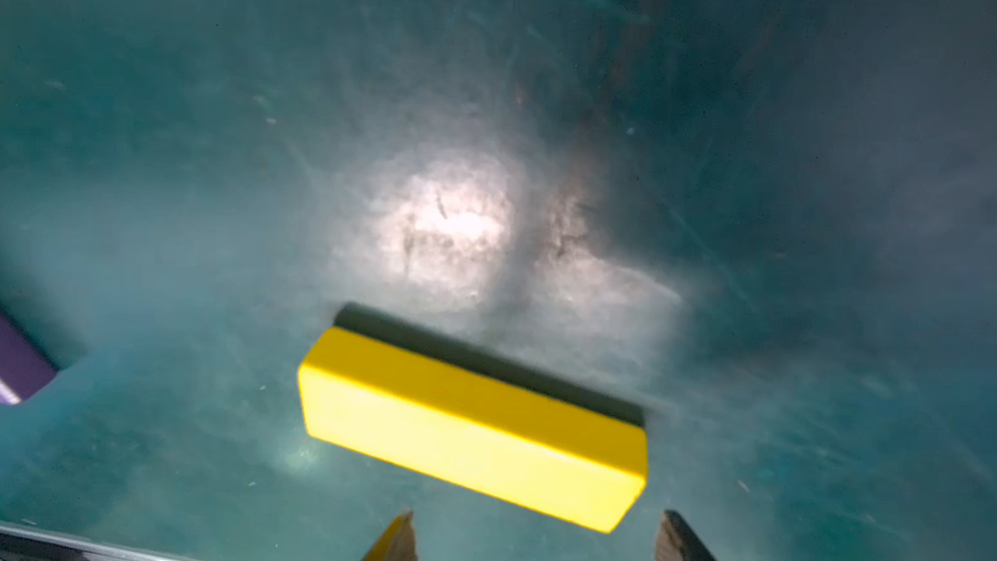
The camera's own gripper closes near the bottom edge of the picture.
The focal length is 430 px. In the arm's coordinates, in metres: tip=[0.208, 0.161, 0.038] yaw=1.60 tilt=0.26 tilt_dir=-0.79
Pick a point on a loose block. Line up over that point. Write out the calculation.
Loose block: pixel (469, 430)
Where the gripper would land: (541, 473)
Offset right in the picture ~ -0.019 m
Offset up in the picture ~ 0.011 m
Picture right, in the arm's axes = (cos(yaw), sin(yaw)) = (cos(1.60), sin(1.60)) = (-0.029, 1.000)
Picture up, in the arm's axes = (-sin(yaw), cos(yaw)) = (-1.000, -0.029)
Move = offset right * picture right + offset up * picture up = -0.019 * (-0.029, 1.000) + 0.011 * (-1.000, -0.029) = (-0.010, -0.019) m
New position = tip + move = (0.208, 0.161) + (-0.010, -0.019) = (0.198, 0.142) m
Length of the move = sqrt((-0.010)**2 + (-0.019)**2) = 0.021 m
Lined up already (within 0.02 m)? 0.021 >= 0.02, so no
